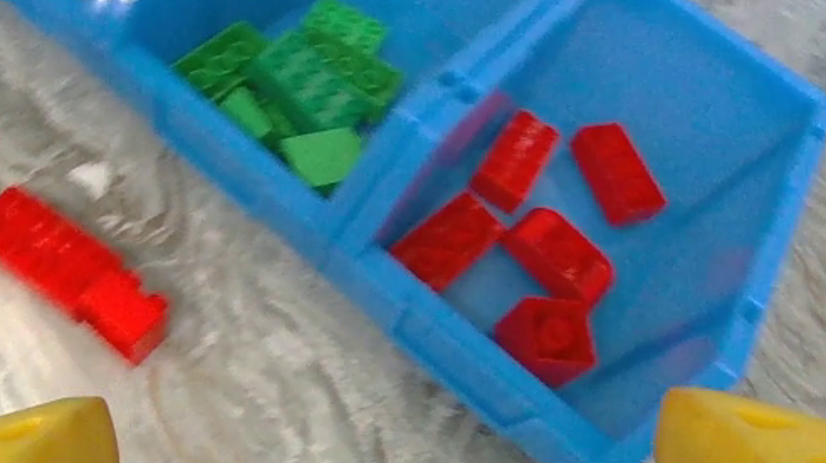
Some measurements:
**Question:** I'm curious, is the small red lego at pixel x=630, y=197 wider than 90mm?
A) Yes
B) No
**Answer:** B

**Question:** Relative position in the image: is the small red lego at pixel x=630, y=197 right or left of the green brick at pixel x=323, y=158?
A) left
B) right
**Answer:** B

